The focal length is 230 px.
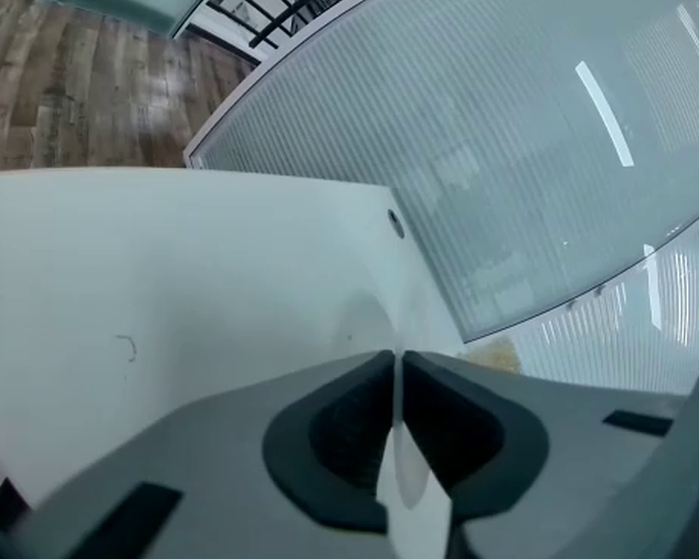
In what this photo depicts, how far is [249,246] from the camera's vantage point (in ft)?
0.476

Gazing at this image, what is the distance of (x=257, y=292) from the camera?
141mm

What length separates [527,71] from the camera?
1.003 feet

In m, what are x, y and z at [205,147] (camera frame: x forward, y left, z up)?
(0.793, 0.616, 0.504)

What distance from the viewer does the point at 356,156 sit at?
0.565 metres

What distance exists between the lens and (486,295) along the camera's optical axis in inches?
21.71

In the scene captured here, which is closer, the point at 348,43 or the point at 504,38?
the point at 504,38

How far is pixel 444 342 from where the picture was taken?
441 millimetres

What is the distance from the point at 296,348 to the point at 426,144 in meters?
0.546

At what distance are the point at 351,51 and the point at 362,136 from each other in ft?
0.902

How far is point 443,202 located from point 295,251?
464mm

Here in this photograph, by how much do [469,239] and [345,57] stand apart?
0.630 m

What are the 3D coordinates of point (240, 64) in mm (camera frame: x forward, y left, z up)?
(1279, 951, 1594)

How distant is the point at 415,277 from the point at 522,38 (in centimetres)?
67.4

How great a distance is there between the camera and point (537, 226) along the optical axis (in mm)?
438

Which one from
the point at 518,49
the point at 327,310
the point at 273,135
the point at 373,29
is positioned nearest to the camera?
the point at 327,310

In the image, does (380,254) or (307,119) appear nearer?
(380,254)

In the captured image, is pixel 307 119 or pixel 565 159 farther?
pixel 307 119

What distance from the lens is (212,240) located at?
0.406ft

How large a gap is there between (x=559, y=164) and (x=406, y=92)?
43.5 cm

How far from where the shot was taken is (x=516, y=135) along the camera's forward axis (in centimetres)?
38.3

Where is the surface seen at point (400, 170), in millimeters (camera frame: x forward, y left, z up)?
(531, -126, 278)

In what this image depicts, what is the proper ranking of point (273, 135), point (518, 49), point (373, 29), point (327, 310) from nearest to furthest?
point (327, 310) < point (518, 49) < point (373, 29) < point (273, 135)
